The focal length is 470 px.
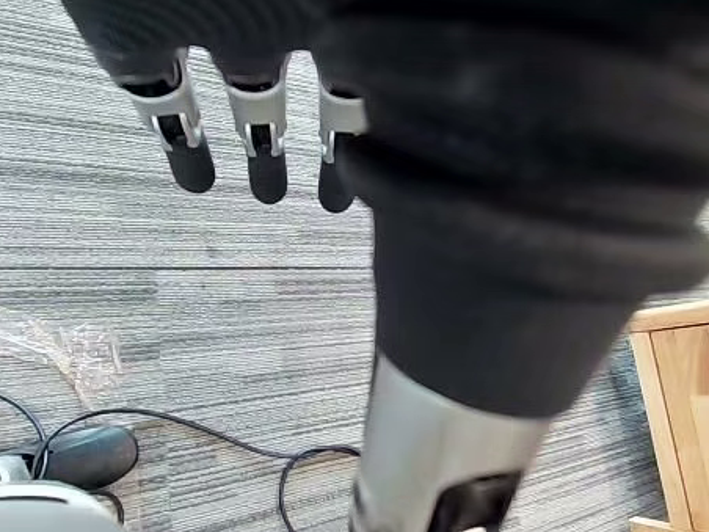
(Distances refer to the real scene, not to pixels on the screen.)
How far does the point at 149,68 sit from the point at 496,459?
85 millimetres

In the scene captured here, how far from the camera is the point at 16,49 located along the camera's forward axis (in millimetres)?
595

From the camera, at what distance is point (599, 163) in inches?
1.78

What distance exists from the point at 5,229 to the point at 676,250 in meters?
0.672

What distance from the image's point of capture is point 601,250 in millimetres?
49

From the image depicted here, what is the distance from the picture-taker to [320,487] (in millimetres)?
655

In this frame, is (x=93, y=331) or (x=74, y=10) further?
(x=93, y=331)

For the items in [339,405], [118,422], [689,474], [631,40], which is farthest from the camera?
[689,474]

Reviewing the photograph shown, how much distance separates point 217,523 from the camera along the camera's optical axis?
22.84 inches

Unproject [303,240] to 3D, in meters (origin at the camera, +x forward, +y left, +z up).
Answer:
(0.714, 0.078, 0.038)

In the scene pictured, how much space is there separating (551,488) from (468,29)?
95.4 centimetres

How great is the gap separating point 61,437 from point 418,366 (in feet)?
1.957

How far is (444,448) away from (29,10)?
2.592 ft

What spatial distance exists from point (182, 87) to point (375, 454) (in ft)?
0.311

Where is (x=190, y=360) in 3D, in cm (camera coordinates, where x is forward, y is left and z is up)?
(60.5, 21.6, -12.4)

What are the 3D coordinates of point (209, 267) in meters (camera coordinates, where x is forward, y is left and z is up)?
(0.641, 0.201, -0.002)

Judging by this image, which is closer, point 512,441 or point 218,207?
point 512,441

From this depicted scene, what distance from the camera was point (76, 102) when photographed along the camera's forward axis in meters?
0.610

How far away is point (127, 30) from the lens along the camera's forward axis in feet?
0.215

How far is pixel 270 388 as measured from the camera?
0.647 m

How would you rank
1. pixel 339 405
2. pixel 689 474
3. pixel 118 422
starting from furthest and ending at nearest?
1. pixel 689 474
2. pixel 339 405
3. pixel 118 422

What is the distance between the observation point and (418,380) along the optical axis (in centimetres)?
6.4

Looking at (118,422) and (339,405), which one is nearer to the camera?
(118,422)
